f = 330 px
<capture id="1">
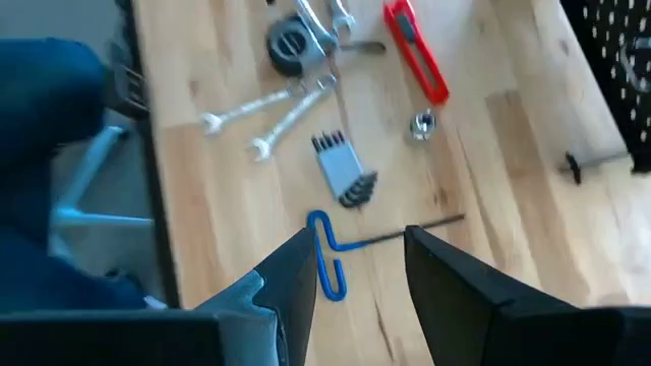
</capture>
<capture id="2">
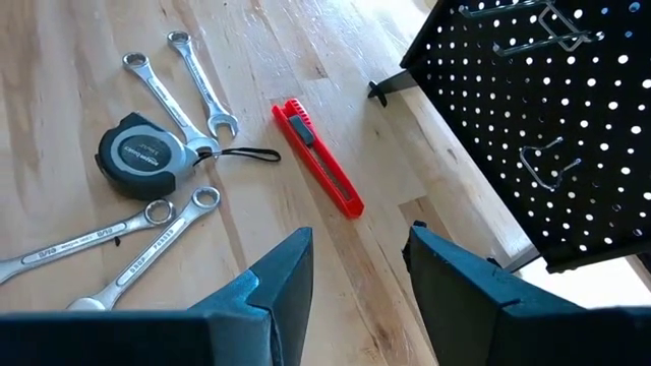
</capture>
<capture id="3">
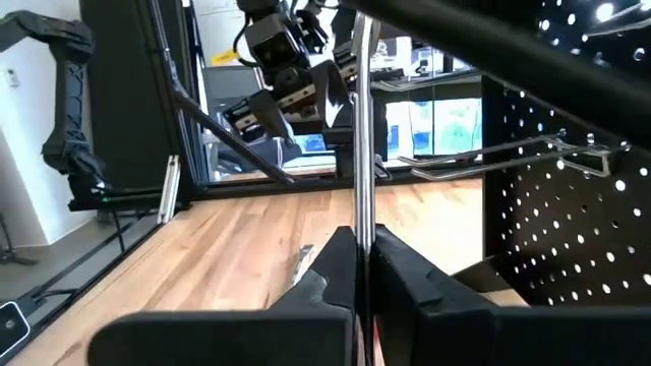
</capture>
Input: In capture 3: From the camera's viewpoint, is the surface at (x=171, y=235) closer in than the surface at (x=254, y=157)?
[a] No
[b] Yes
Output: [b]
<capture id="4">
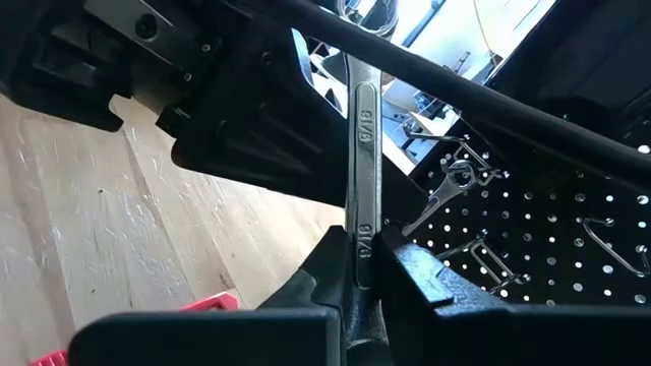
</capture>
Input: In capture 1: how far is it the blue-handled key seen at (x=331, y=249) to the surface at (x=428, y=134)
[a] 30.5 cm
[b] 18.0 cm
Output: [b]
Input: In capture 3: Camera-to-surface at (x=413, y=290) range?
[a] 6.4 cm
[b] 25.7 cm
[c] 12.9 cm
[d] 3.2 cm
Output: [a]
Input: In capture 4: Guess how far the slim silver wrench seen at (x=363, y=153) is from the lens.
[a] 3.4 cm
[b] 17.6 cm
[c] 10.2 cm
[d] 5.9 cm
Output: [c]
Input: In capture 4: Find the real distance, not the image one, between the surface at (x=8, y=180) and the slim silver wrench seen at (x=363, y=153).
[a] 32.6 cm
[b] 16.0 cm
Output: [a]
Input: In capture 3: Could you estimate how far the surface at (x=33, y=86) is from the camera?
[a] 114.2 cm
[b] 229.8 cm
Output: [b]
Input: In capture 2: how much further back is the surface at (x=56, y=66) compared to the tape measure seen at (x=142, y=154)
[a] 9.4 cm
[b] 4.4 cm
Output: [b]
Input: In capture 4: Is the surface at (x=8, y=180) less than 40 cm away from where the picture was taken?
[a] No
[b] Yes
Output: [b]
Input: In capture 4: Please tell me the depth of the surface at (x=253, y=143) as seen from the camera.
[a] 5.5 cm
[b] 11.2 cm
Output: [b]
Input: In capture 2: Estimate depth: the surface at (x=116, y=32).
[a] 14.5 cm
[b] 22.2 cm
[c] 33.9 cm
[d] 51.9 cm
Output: [c]
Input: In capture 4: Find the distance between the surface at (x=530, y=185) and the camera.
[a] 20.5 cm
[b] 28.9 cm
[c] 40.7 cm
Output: [b]
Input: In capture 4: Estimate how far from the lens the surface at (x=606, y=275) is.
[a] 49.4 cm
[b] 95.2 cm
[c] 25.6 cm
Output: [c]
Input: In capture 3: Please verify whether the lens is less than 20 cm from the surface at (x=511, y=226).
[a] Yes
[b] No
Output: [b]
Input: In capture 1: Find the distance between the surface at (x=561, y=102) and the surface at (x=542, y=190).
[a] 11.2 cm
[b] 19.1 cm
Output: [a]
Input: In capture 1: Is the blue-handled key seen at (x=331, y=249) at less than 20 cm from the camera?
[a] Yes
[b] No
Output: [b]
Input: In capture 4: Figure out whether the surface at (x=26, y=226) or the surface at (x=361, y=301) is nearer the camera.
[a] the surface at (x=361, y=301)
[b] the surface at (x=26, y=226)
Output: [a]
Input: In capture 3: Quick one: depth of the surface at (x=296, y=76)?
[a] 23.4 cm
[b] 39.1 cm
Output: [b]
